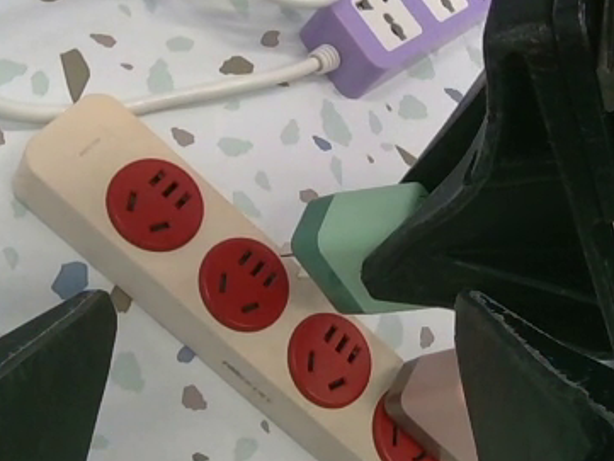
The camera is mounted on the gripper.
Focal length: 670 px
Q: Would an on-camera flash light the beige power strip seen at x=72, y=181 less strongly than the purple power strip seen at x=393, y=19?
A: no
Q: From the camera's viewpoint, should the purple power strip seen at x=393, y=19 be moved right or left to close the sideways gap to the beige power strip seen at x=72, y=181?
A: left
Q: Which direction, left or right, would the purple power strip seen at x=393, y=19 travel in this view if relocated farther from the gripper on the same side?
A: right
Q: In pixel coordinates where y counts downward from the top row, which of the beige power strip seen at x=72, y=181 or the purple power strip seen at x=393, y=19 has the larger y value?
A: the beige power strip
